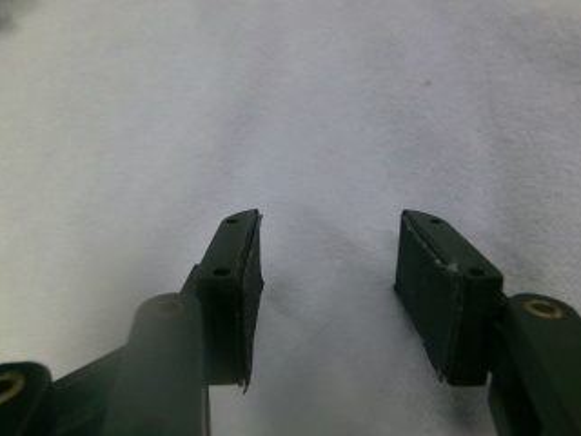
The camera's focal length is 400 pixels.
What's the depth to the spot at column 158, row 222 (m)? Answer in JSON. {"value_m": 0.160}
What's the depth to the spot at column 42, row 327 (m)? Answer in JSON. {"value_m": 0.152}
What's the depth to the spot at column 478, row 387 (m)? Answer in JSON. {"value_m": 0.099}
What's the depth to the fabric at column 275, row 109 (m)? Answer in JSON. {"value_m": 0.172}
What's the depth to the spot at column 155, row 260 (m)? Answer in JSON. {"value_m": 0.152}
